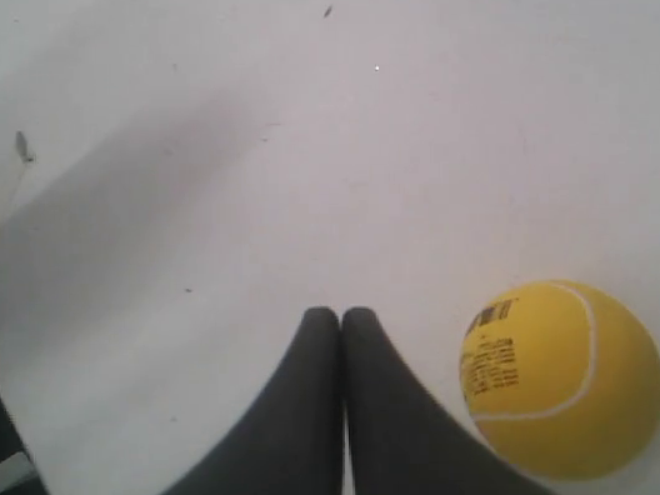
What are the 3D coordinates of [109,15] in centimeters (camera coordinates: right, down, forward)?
(-10.2, -10.7, 28.2)

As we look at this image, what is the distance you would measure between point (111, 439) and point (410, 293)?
0.135 metres

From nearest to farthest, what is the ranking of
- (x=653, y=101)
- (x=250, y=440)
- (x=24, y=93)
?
1. (x=250, y=440)
2. (x=653, y=101)
3. (x=24, y=93)

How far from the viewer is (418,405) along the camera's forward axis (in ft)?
0.300

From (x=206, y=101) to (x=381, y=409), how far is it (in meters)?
0.207

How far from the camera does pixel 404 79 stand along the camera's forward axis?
0.826 feet

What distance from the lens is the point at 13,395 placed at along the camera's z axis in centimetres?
26.6

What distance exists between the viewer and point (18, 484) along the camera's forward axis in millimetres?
264

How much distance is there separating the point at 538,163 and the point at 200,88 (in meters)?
0.145

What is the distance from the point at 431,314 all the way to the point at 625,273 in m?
0.071

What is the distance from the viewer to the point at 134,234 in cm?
26.5

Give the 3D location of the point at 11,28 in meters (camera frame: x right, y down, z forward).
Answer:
(-0.152, -0.105, 0.291)

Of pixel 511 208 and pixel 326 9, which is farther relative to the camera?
pixel 326 9

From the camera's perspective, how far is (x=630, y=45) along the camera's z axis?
23.7 cm

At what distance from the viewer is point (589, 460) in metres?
0.168

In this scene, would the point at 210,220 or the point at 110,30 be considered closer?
the point at 210,220

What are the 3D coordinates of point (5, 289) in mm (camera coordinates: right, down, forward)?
(-142, 18, 273)

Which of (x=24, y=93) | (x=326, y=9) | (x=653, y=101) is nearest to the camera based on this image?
(x=653, y=101)

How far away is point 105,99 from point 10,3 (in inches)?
2.93

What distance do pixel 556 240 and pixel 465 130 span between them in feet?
0.181

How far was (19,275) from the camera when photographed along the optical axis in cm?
27.3

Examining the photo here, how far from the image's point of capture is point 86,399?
260 millimetres

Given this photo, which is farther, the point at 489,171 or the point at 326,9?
the point at 326,9
